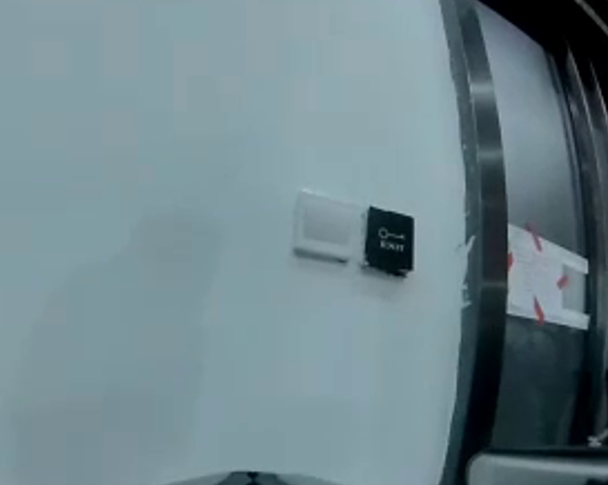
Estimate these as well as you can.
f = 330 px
Comparing pixel (272, 116) with pixel (557, 383), the object at greater depth is pixel (557, 383).
In this photo, of pixel (395, 65) and pixel (288, 423), the more distant one is pixel (395, 65).
The distance separating pixel (395, 481) and pixel (272, 116) is roughly 569 mm.
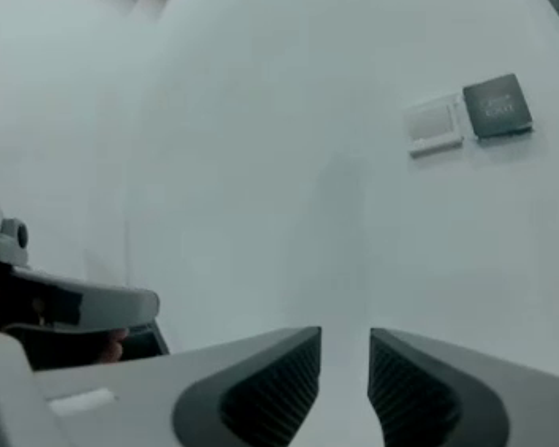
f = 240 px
Comparing pixel (517, 213) with pixel (399, 224), the object at greater depth is pixel (399, 224).
In this photo, of pixel (417, 34) and pixel (488, 176), the more distant one is pixel (417, 34).
The distance separating pixel (417, 34) and pixel (490, 5) is roughly 137 mm.
